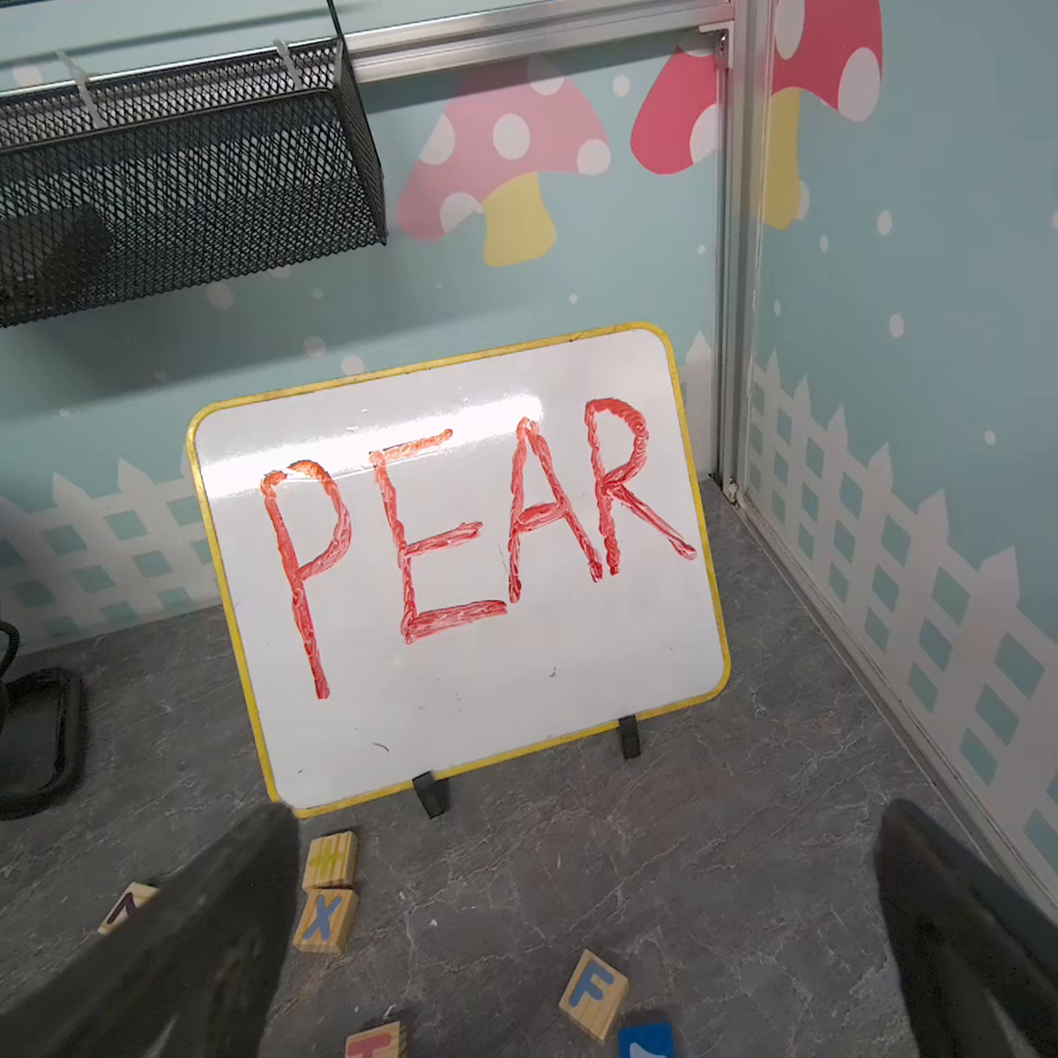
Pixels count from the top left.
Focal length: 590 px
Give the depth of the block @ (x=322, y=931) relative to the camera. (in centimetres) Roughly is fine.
Around 38cm.
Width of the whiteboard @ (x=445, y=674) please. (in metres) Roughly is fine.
Around 0.35m.
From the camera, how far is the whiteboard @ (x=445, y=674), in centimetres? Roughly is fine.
Around 44cm.
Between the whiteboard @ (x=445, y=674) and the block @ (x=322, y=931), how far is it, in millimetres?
Around 166mm.
